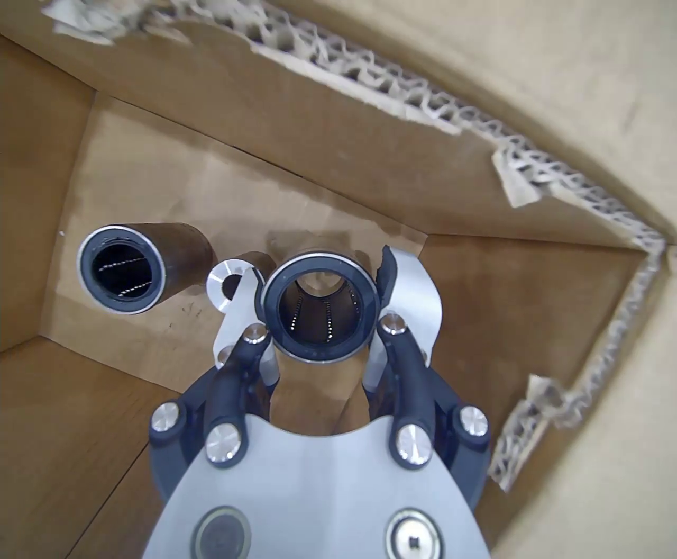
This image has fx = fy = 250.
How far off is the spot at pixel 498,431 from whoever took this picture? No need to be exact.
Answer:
That's 9 cm.
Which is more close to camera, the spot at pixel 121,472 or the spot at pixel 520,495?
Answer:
That's the spot at pixel 520,495.
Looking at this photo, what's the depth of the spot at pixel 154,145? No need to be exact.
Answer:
It's about 19 cm away.
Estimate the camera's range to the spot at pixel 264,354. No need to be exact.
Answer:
Depth: 9 cm.
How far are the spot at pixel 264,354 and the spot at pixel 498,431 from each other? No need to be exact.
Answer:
Just about 9 cm.
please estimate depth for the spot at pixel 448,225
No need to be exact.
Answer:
It's roughly 15 cm from the lens.
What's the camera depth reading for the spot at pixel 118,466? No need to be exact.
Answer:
I'd say 15 cm.
